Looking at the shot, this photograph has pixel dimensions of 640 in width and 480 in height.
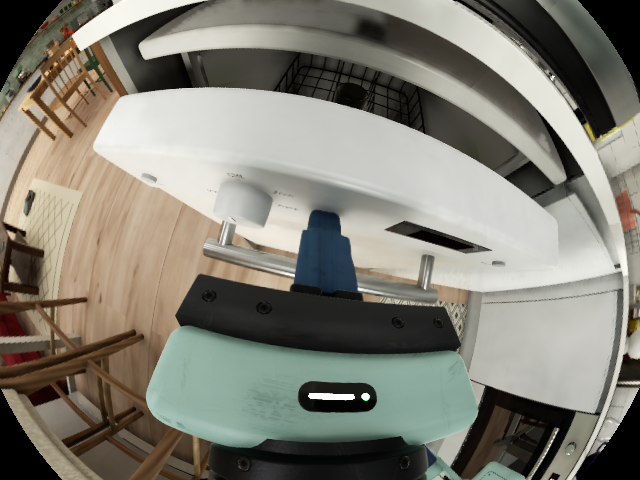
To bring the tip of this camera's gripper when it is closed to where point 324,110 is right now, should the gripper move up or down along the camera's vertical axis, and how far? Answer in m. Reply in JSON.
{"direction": "up", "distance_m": 0.062}

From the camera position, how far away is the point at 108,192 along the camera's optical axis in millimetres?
836

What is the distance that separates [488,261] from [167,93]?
318 mm

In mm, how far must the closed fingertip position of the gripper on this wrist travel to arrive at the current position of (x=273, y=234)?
245

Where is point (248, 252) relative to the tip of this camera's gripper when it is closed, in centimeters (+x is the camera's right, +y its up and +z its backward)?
(-7.7, -2.2, -6.3)

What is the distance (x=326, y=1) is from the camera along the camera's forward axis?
11.1cm

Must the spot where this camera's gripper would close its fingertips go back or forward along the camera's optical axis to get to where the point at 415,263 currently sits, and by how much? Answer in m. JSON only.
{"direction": "forward", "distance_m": 0.194}

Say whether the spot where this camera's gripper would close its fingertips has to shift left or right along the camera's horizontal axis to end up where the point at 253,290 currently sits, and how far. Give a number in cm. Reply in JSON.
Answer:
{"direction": "left", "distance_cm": 2.2}

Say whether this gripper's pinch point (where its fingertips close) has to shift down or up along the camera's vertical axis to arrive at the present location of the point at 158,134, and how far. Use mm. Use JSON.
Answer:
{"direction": "up", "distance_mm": 54}

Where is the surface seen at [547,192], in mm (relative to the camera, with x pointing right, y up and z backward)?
(275, 57, -145)

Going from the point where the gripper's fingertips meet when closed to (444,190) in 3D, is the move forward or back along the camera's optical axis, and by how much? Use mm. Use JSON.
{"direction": "back", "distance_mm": 49}

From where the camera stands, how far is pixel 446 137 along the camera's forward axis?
1.139 feet

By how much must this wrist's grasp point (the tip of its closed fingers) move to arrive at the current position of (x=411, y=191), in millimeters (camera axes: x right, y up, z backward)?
(46, 16, 52)

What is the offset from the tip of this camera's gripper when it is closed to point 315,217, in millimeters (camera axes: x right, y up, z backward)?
(-4, 6, 20)

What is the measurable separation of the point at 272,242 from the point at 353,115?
49.2cm

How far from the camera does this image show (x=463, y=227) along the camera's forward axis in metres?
0.108

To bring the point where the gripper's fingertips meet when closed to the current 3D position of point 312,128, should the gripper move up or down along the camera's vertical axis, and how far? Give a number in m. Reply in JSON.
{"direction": "up", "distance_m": 0.049}

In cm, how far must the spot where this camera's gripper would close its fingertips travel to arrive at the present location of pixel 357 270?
81.4

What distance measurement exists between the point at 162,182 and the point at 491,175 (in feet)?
0.882

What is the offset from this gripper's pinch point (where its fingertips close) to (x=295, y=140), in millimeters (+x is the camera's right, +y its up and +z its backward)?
(-13, 41, 56)
